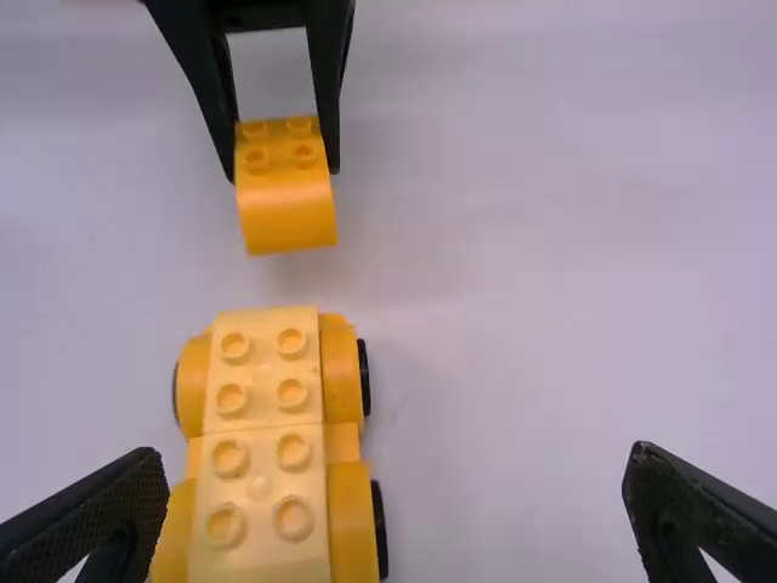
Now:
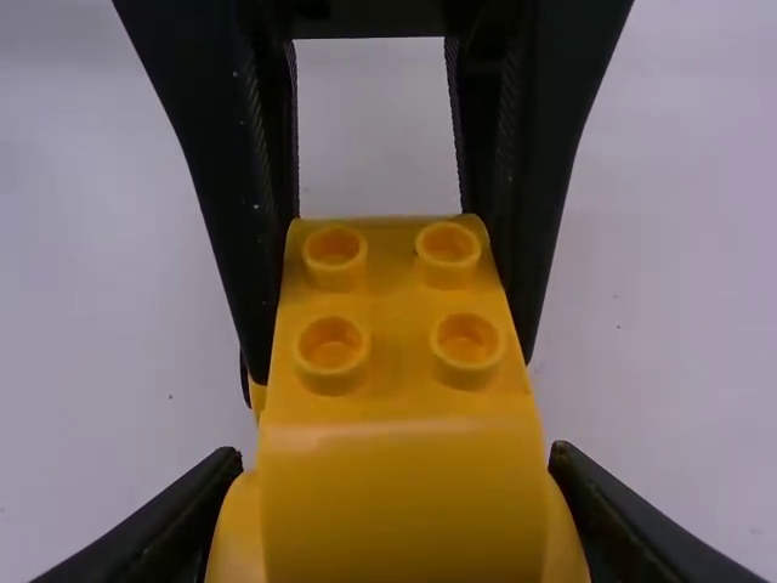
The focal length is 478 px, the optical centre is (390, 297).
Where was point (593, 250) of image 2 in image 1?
[456, 295]
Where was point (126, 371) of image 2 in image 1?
[90, 427]
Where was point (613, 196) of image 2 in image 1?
[480, 241]
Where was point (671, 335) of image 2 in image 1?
[504, 367]
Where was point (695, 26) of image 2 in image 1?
[578, 48]
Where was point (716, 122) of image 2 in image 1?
[577, 158]
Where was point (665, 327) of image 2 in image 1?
[501, 360]
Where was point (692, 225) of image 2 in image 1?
[538, 265]
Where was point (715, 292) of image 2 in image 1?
[544, 326]
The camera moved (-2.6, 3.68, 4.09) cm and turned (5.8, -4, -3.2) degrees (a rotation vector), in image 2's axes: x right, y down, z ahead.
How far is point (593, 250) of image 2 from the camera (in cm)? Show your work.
In image 1: (456, 295)
Lens distortion: small
With the camera's turn undone = (456, 295) rotated by (-5.8, 4, 3.2) degrees = (489, 349)
Disparity in x = 489 − 593 = -104 px
Pixels from centre = 489 − 390 = 99 px
Depth = (focal length × move right − pixels from centre × move ahead) / disparity = (478 × (-2.6) − 99 × 4.09) / (-104) = (-1242.8 − 404.91) / (-104) = -1647.71 / (-104) = 15.8 cm
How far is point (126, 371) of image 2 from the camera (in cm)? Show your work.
In image 1: (90, 427)
Lens distortion: small
With the camera's turn undone = (90, 427) rotated by (-5.8, 4, 3.2) degrees = (118, 458)
Disparity in y = 458 − 371 = 87 px
Pixels from centre = 458 − 297 = 161 px
Depth = (focal length × move down − pixels from centre × move ahead) / disparity = (478 × 3.68 − 161 × 4.09) / 87 = (1759.04 − 658.49) / 87 = 1100.55 / 87 = 12.7 cm
